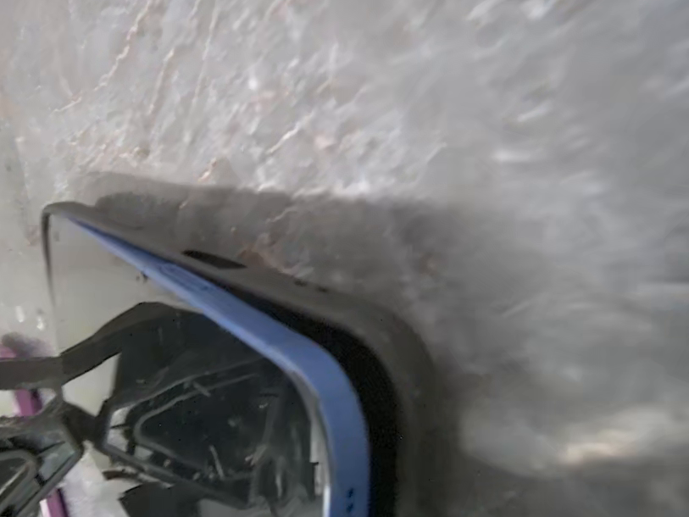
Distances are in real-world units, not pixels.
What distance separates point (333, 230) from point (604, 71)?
1.95 inches

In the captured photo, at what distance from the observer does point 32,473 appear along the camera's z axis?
168mm

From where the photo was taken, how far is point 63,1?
0.536ft

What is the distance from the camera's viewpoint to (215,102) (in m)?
0.121

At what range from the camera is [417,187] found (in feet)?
0.295

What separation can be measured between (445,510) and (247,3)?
0.093m

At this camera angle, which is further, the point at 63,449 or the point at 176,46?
the point at 63,449

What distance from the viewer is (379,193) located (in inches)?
3.74

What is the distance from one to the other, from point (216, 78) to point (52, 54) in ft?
0.288

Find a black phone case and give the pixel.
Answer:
(406, 375)

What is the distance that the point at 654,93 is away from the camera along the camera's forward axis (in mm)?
66

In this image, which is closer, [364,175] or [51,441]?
[364,175]

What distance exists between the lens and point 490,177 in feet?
0.266

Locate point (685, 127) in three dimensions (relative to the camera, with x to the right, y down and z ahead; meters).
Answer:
(0.036, -0.013, 0.065)

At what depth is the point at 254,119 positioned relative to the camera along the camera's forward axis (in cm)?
11.4

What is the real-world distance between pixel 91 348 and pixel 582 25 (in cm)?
13.4

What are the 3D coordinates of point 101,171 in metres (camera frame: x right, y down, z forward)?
(-0.072, -0.024, 0.167)

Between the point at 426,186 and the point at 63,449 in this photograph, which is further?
the point at 63,449
